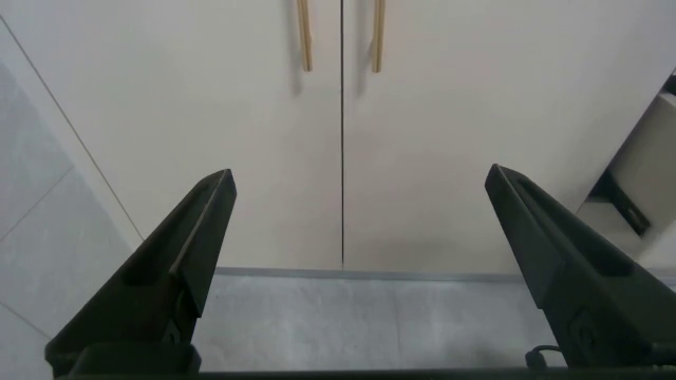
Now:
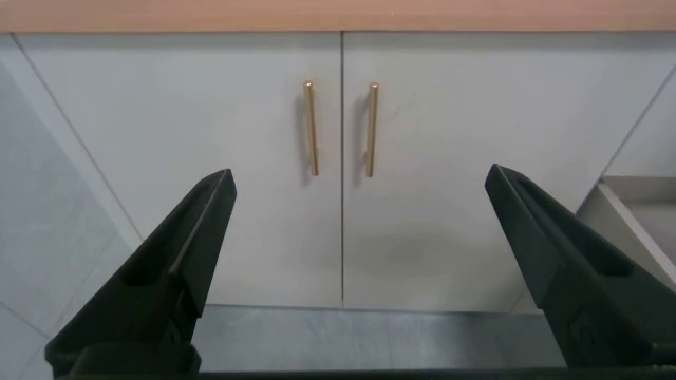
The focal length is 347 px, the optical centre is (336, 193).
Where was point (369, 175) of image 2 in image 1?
[375, 72]
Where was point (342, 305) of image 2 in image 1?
[342, 268]
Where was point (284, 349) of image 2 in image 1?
[277, 320]
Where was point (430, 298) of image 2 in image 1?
[443, 255]
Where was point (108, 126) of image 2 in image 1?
out of view
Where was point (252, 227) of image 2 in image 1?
[234, 156]
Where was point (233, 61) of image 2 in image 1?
out of view
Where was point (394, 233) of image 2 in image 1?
[403, 165]
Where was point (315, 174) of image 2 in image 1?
[307, 72]
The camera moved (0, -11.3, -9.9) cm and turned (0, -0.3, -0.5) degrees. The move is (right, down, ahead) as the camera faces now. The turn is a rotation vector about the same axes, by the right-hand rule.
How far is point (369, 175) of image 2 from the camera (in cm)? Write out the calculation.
In image 1: (375, 72)
Lens distortion: small
Without the rotation = (375, 72) rotated by (0, 0.3, 0.5) degrees = (378, 72)
Disparity in y = 72 - 175 = -103 px
Pixels from centre = 72 - 193 = -121 px
Depth = (focal length * move down - pixels from centre * move ahead) / disparity = (347 * (-11.3) - (-121) * (-9.9)) / (-103) = (-3921.1 - 1197.9) / (-103) = -5119 / (-103) = 49.7 cm
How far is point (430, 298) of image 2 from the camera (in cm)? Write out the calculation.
In image 1: (443, 255)
Lens distortion: small
Without the rotation = (443, 255) rotated by (0, 0.3, 0.5) degrees = (444, 256)
Disparity in y = 256 - 298 = -42 px
Pixels from centre = 256 - 193 = 63 px
Depth = (focal length * move down - pixels from centre * move ahead) / disparity = (347 * (-11.3) - 63 * (-9.9)) / (-42) = (-3921.1 - (-623.7)) / (-42) = -3297.4 / (-42) = 78.5 cm
